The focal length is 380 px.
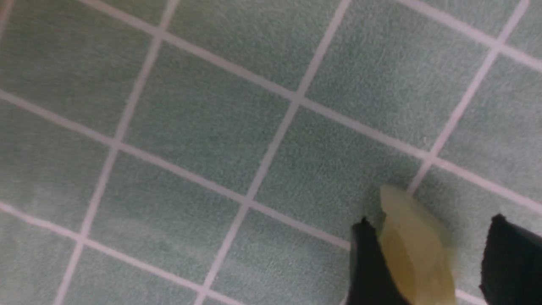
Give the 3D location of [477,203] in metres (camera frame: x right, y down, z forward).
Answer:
(0.067, 0.015, 0.131)

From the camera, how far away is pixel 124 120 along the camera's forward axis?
0.424 ft

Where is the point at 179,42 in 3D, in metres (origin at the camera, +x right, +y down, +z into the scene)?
(-0.032, -0.037, 0.123)

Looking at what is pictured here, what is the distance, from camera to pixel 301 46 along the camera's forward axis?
121mm

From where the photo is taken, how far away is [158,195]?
0.444 feet

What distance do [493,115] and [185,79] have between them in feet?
0.328

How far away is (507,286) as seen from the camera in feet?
0.316

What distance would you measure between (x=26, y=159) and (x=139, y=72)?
52 millimetres

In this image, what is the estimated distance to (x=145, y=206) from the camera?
137mm

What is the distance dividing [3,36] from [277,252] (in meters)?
0.117

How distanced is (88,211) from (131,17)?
6.9 cm

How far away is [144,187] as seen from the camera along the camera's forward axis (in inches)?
5.31

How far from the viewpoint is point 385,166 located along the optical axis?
0.129 meters

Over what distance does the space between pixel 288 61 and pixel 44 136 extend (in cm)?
8.7

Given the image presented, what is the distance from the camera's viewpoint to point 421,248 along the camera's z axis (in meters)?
0.114

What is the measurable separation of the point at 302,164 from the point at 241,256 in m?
0.041

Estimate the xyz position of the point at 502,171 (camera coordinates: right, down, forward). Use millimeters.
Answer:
(74, 4, 128)

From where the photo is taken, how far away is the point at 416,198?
0.132 metres
